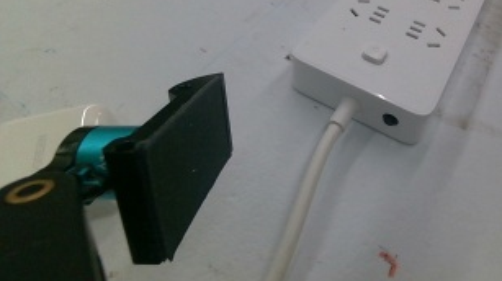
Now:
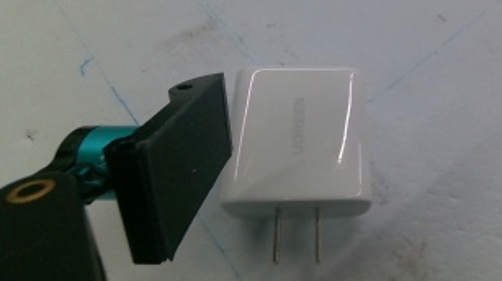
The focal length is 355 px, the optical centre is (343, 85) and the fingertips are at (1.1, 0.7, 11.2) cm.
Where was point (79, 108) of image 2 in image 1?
out of view
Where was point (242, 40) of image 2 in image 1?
[25, 106]
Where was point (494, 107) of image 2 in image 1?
[238, 105]
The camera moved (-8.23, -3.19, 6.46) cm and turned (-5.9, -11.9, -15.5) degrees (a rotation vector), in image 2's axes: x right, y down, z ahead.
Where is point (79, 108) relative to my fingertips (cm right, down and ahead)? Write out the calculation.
Match in image 1: out of view, so can't triangulate
Depth by eye: about 13.9 cm
Right of the camera: about -10.5 cm
Down from the camera: about 0.9 cm
Offset = (right, down, depth) - fingertips = (-10.5, 0.9, 13.9) - (1.1, 0.7, 11.2) = (-11.6, 0.2, 2.7) cm
Between the fingers? no
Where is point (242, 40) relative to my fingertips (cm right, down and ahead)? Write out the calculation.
Match in image 1: (25, 106)
Lens distortion: small
With the camera's turn undone = (25, 106) rotated by (5.9, 11.9, 15.5) degrees = (145, 4)
Disparity in x = 145 - 242 = -97 px
Pixels from centre = 145 - 343 = -198 px
Depth = (focal length * move right - pixels from centre * move ahead) / disparity = (355 * (-8.23) - (-198) * 6.46) / (-97) = (-2921.65 - (-1279.08)) / (-97) = -1642.57 / (-97) = 16.9 cm
Right of the camera = (x - centre x) * depth / focal length = (242 - 343) * 16.9 / 355 = -4.8 cm
Down from the camera = (y - centre y) * depth / focal length = (40 - 85) * 16.9 / 355 = -2.1 cm
Offset = (right, down, depth) - fingertips = (-4.8, -2.1, 16.9) - (1.1, 0.7, 11.2) = (-5.9, -2.8, 5.7) cm
Between the fingers? no
